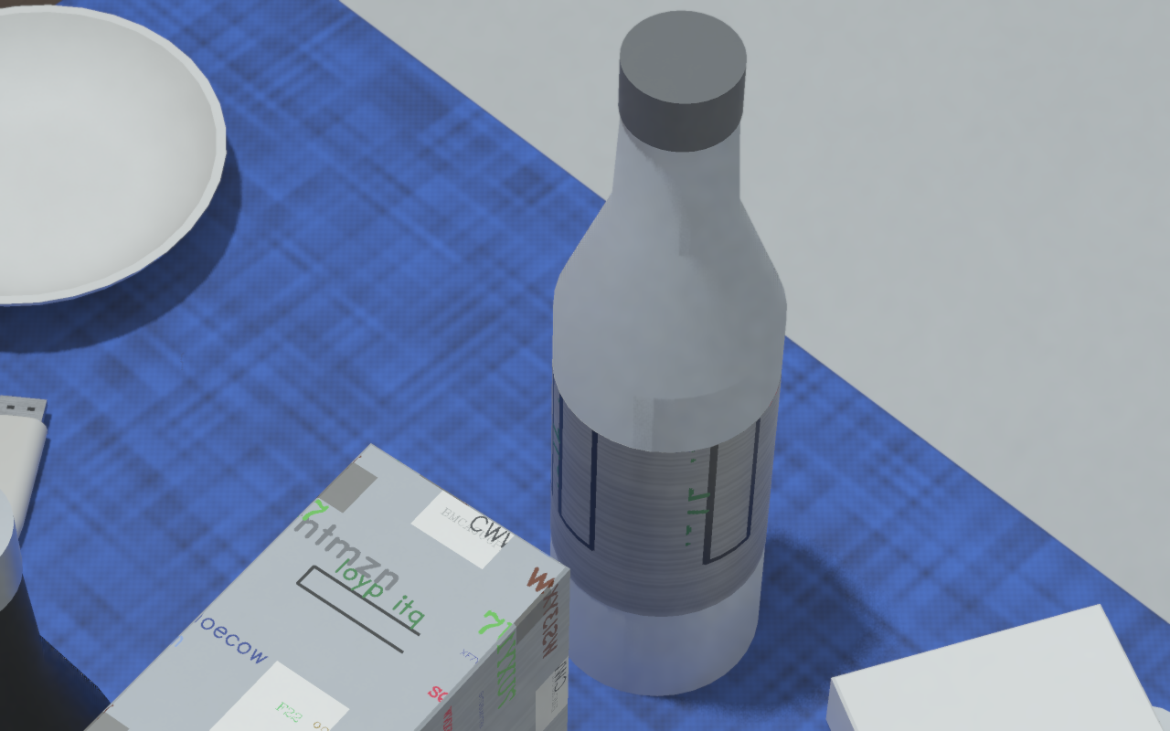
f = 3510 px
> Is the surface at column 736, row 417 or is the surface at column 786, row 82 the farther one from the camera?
The surface at column 786, row 82
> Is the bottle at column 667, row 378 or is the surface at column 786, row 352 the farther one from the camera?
The surface at column 786, row 352
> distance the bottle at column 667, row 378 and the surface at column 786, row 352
19.3 cm
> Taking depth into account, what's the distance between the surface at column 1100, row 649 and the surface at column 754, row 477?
12.0 cm
